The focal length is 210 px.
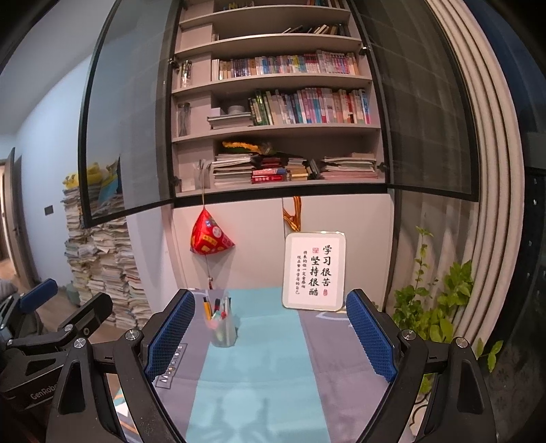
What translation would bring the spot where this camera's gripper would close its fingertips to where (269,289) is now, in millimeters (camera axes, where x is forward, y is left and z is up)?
(643, 10, -175)

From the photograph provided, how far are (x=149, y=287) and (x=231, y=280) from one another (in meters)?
0.463

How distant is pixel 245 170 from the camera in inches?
36.68

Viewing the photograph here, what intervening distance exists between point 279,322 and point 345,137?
1030 mm

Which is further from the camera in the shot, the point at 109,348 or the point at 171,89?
the point at 171,89

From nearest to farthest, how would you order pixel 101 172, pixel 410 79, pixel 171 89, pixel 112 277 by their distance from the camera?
pixel 101 172, pixel 410 79, pixel 171 89, pixel 112 277

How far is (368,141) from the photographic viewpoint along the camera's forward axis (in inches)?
38.80

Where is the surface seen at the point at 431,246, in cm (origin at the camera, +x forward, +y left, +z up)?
(69.8, -67.6, -5.6)

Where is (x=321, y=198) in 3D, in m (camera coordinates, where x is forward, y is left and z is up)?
(0.900, -0.219, 0.150)

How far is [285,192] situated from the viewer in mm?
916

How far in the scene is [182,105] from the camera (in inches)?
33.55

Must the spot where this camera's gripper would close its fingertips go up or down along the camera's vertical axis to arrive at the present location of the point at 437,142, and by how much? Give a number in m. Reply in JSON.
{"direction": "up", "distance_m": 0.350}

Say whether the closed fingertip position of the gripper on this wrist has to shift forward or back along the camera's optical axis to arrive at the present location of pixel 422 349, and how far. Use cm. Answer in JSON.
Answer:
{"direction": "back", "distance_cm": 6.8}

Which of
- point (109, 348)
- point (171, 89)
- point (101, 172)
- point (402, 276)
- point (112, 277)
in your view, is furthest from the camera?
point (112, 277)

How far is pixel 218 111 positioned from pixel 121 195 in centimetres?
60.6

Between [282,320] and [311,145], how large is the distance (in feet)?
3.016

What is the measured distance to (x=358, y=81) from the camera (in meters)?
0.805

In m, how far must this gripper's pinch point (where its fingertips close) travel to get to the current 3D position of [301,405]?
0.343

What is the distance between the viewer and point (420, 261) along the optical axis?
1.863 ft

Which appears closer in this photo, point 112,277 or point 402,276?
point 402,276

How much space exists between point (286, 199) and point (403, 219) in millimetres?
613

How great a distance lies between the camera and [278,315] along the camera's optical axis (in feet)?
1.997

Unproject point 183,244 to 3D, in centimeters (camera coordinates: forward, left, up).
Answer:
(96.4, 43.0, -5.7)

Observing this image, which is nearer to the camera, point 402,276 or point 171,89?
point 171,89

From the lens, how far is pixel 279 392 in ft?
1.102

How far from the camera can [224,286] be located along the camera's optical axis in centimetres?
101.5

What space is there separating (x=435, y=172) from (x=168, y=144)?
1.130m
